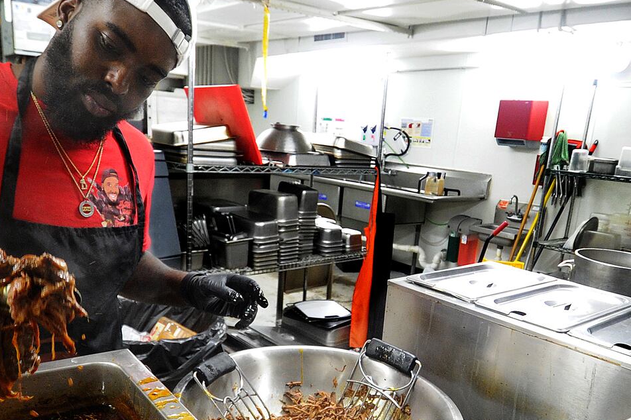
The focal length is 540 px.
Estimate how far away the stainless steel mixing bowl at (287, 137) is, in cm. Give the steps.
Edges: (256, 140), (310, 144)
Physical span ≈ 36.1 cm
Apparent span = √((310 − 256)² + (144 − 140)²) = 54 px
Depth = focal length × physical span / apparent span = 540 × 36.1 / 54 = 361.0 cm
